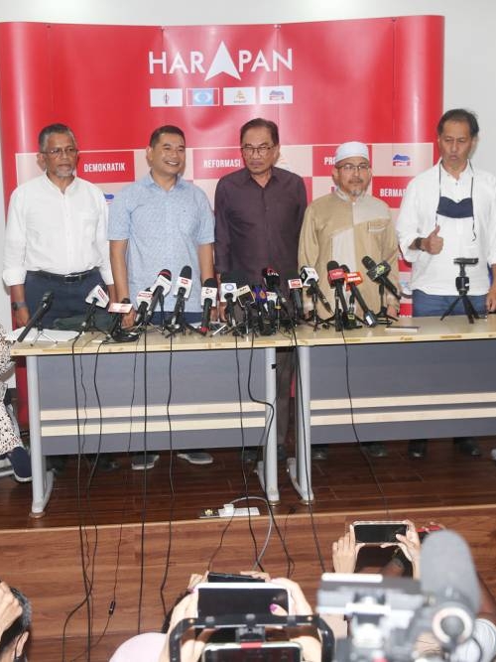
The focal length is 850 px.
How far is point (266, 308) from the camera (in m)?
4.12
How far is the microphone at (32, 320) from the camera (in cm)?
399.4
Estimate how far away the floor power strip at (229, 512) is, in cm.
399.2
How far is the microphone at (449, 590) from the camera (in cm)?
125.2
